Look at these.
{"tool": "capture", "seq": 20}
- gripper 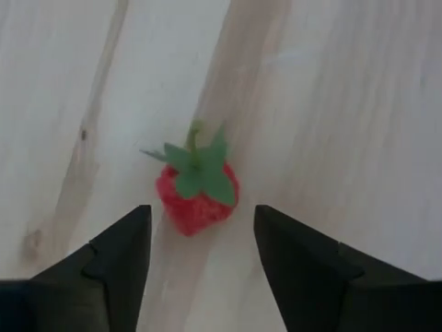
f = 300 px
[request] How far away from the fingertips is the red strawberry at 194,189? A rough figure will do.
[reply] That's about 2 cm.
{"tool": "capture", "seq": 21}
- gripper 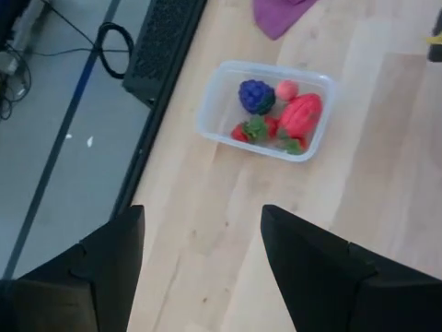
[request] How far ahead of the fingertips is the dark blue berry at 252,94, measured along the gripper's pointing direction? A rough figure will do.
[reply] 33 cm more.
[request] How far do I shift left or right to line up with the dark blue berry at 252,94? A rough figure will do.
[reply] Around 9 cm to the right.
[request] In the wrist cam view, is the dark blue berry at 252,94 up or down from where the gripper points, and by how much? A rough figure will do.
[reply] It's 1 cm up.
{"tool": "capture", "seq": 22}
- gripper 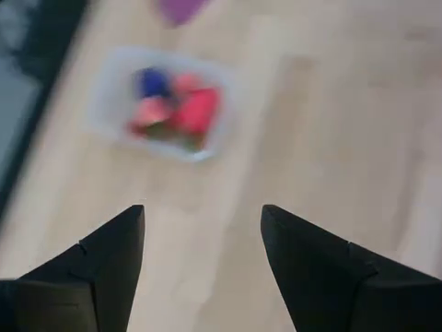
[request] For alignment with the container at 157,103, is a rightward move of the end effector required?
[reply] no
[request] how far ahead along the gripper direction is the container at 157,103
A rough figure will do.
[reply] 27 cm forward.
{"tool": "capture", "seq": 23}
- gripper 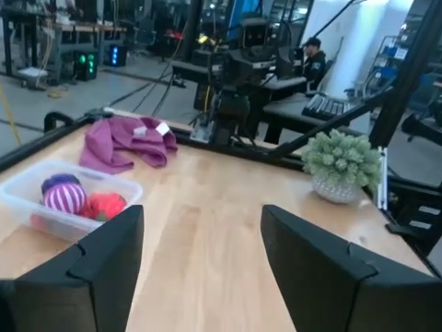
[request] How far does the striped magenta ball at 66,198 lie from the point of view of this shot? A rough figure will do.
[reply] 38 cm.
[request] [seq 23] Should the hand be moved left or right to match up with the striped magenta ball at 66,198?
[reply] It's left for the striped magenta ball at 66,198.
